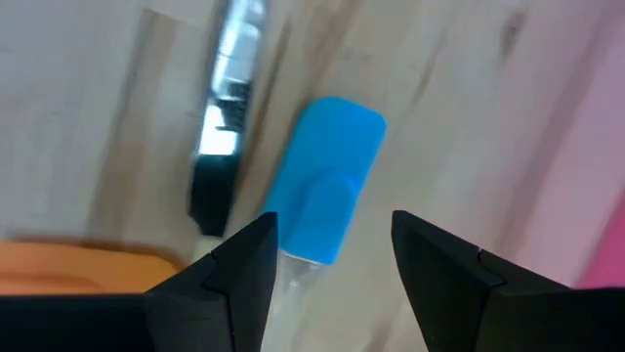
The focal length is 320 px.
<question>If the blue-handled utensil at x=327, y=181 is going to bump into the black-and-metal handle at x=217, y=167 by moving sideways, it has to move which way in the picture, right or left?</question>
<answer>Left.</answer>
<question>Would you need to subtract from the black-and-metal handle at x=217, y=167's x-coordinate to reach the centre's x?</question>
<answer>No.</answer>
